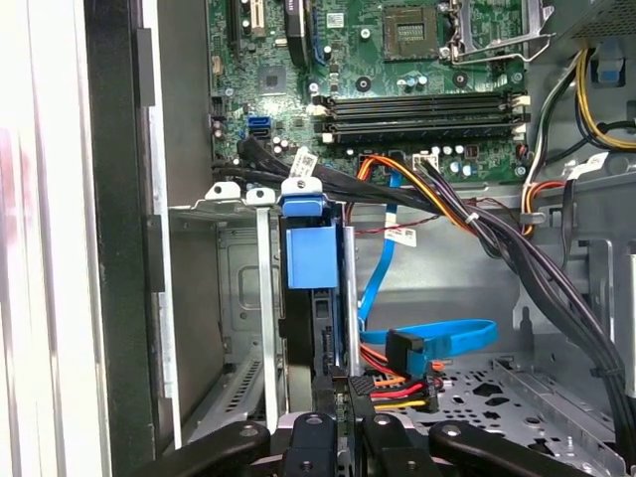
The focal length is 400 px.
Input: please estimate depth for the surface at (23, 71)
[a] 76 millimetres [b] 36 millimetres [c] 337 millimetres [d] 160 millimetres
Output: c
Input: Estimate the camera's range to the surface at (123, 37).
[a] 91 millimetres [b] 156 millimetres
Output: b
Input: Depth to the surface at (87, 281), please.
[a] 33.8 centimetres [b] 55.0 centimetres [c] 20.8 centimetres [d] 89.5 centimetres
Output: a
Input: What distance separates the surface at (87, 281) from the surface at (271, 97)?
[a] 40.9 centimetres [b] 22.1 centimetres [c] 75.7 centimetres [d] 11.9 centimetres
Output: b
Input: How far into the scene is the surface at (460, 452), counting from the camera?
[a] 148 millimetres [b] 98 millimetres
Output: b
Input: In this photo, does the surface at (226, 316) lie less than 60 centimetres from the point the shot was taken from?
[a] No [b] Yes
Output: b
